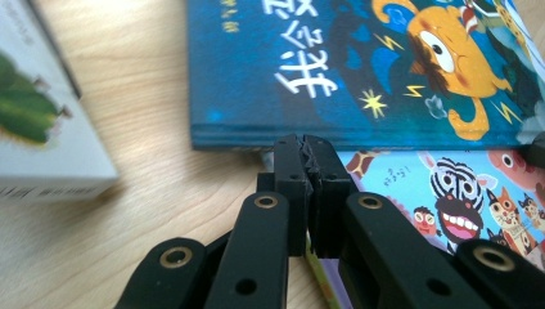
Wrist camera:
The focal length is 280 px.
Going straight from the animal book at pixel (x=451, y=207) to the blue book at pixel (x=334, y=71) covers 10.4 centimetres.
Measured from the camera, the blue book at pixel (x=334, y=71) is 16.0 centimetres away.
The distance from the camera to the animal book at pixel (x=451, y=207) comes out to 16.0 centimetres.
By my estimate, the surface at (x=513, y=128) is 19.1 centimetres from the camera.
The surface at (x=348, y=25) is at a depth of 18.0 centimetres.
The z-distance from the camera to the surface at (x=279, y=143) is 10.2 centimetres.
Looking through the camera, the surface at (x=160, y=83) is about 15.6 centimetres away.
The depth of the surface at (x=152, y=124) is 14.6 centimetres.
